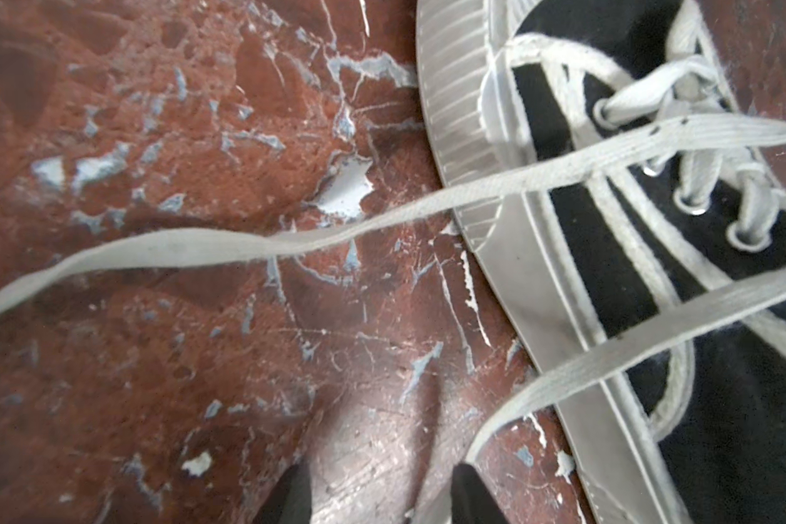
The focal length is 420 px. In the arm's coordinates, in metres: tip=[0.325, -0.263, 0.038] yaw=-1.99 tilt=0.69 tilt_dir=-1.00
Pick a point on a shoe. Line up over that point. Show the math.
Shoe: at (765, 457)
Spot straight below the gripper: (334, 449)
Gap right in the picture ~ 0.082 m
Gap up in the picture ~ 0.006 m
Picture right, in the arm's axes = (cos(yaw), sin(yaw)) = (cos(-1.99), sin(-1.99)) = (-0.407, -0.913)
Picture up, in the arm's axes = (-sin(yaw), cos(yaw)) = (0.913, -0.407)
Move = gap right * picture right + gap up * picture up = 0.082 * (-0.407, -0.913) + 0.006 * (0.913, -0.407) = (-0.028, -0.077) m
Target = tip + move = (0.325, -0.263) + (-0.028, -0.077) = (0.297, -0.340) m
Distance to move = sqrt((-0.028)**2 + (-0.077)**2) = 0.082 m
Lined up before the move (within 0.02 m)? 0.082 >= 0.02, so no
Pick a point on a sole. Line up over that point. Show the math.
Sole: at (480, 141)
Spot straight below the gripper: (334, 449)
Gap right in the picture ~ 0.031 m
Gap up in the picture ~ 0.080 m
Picture right, in the arm's axes = (cos(yaw), sin(yaw)) = (cos(-1.99), sin(-1.99)) = (-0.407, -0.913)
Picture up, in the arm's axes = (-sin(yaw), cos(yaw)) = (0.913, -0.407)
Move = gap right * picture right + gap up * picture up = 0.031 * (-0.407, -0.913) + 0.080 * (0.913, -0.407) = (0.060, -0.061) m
Target = tip + move = (0.325, -0.263) + (0.060, -0.061) = (0.385, -0.324) m
Distance to move = sqrt(0.060**2 + (-0.061)**2) = 0.086 m
Lined up before the move (within 0.02 m)? 0.086 >= 0.02, so no
